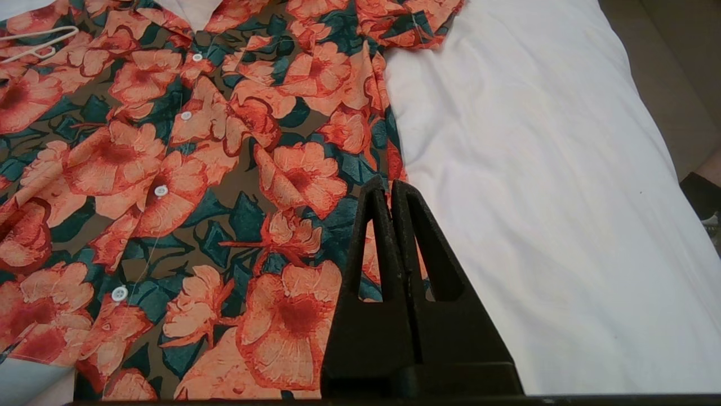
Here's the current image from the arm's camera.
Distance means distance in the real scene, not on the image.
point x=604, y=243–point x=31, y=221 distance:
0.519 meters
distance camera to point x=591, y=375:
0.254 meters
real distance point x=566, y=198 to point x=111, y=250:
0.413 meters
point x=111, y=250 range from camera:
0.321 meters
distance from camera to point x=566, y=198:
0.329 meters
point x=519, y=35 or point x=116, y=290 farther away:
point x=519, y=35
